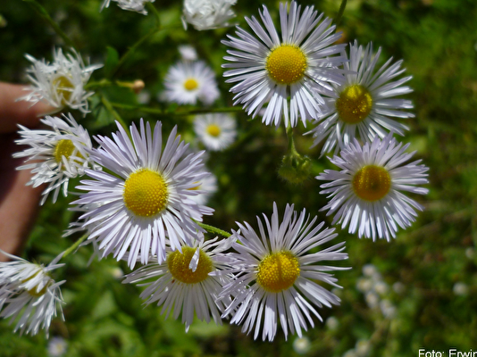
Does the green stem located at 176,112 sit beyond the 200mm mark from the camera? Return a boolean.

False

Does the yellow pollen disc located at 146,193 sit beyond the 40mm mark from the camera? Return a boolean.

True

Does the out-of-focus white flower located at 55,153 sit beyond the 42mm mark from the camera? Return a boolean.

True

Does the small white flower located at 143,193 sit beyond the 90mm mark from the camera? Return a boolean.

False

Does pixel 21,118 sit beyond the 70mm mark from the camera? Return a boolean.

True

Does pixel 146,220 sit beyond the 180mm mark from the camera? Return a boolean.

False

